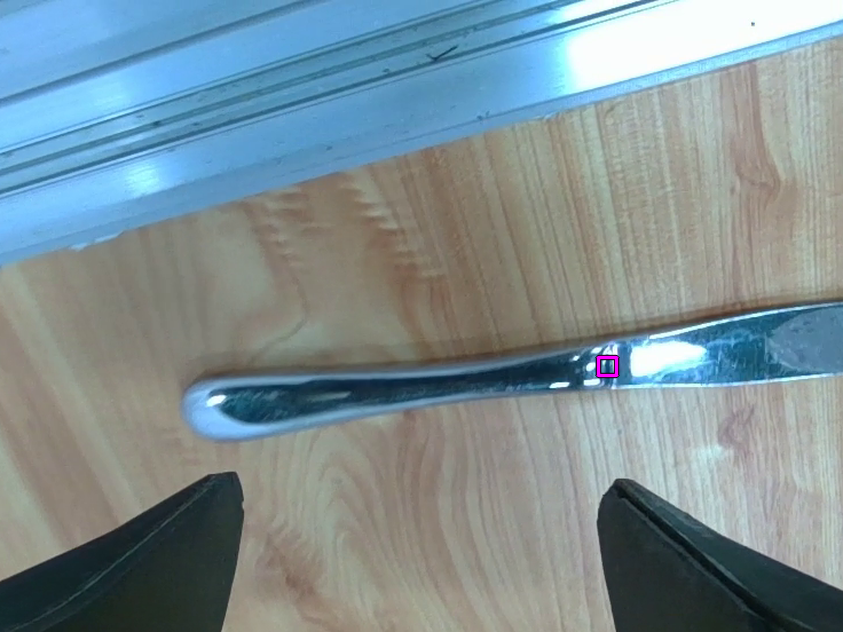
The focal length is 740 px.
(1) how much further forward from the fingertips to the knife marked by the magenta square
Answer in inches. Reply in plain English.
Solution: Looks like 1.1 in.
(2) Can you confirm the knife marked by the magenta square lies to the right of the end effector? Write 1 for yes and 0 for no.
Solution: 1
